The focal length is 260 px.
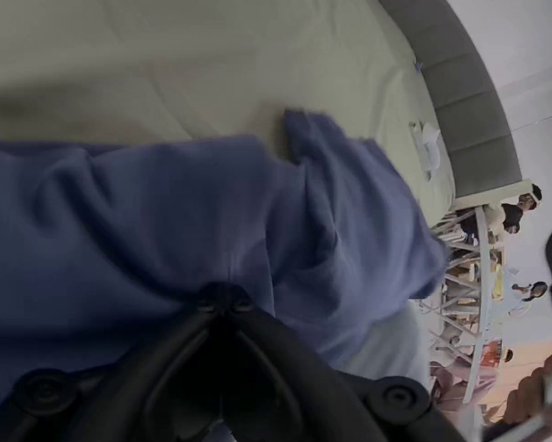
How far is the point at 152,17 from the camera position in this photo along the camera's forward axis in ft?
0.297

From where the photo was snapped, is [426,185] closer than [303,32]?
No

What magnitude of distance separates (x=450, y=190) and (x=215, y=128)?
3.061ft

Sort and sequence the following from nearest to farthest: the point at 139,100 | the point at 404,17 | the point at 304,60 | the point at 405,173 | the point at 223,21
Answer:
the point at 139,100 → the point at 223,21 → the point at 304,60 → the point at 405,173 → the point at 404,17

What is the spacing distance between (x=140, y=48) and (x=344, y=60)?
27.2 centimetres

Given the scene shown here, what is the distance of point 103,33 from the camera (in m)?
0.072

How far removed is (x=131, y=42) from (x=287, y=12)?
0.183m

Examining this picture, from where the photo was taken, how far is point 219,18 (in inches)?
4.96

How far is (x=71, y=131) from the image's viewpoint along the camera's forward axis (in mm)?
66

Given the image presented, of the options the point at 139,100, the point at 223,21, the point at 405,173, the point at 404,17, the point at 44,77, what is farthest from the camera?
the point at 404,17

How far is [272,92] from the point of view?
6.04 inches

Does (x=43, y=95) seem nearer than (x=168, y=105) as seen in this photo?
Yes

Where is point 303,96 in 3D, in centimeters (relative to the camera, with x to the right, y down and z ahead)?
(2.4, -9.4, 18.2)

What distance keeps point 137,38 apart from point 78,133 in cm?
5.7

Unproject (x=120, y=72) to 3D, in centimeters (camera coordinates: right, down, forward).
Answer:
(-6.2, -6.0, 7.9)

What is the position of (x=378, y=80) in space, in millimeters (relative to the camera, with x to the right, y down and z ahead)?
(183, -226, 372)

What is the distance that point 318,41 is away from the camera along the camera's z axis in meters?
0.230

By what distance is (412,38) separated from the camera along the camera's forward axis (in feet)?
2.481

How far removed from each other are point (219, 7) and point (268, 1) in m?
0.078

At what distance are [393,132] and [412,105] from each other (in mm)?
313

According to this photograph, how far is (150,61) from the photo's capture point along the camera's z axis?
0.090m

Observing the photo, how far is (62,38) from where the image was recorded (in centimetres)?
5.8

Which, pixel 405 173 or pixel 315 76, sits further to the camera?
pixel 405 173
